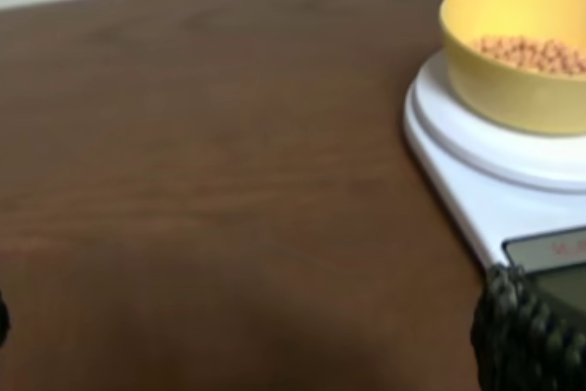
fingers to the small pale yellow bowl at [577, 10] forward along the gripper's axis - 0.246 m
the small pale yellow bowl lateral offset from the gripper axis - 0.204 m right
